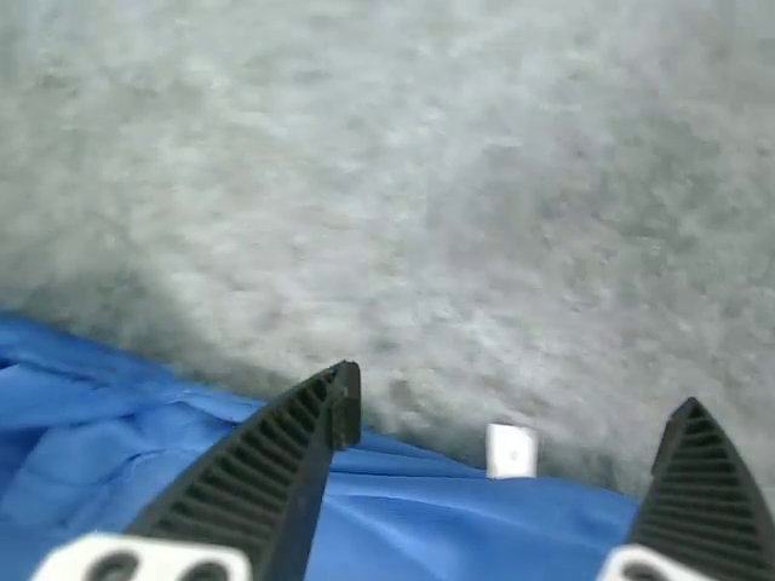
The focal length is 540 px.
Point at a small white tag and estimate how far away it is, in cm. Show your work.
Position in the image: (511, 449)
Edges: (512, 425), (512, 477)
Span in the image = 477 - 425 = 52 px
Physical span ≈ 1.7 cm
Depth = focal length × physical span / span in the image = 540 × 1.7 / 52 = 17.7 cm
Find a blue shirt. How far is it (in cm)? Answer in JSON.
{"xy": [127, 466], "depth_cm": 17.3}
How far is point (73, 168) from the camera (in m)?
0.168
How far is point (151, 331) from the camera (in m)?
0.180
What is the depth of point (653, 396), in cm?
18.2
